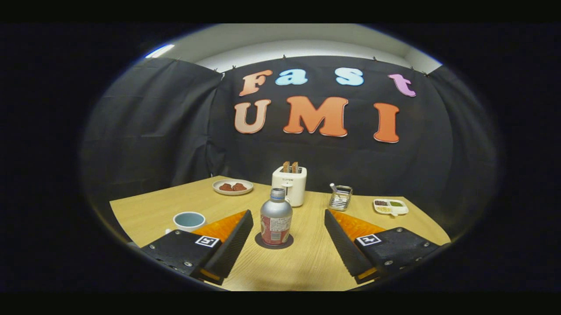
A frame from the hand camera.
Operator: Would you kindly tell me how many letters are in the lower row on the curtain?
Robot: There are three letters in the lower row.
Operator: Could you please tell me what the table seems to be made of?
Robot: Light-coloured wood
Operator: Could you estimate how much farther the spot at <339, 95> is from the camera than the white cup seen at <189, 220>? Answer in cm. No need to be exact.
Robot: 41
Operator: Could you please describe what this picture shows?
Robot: A wide-angle view shows two gripper fingers reaching over a table with a bottle, a toaster, a cup and some dishes, in front of a dark curtain decorated with colourful letters.
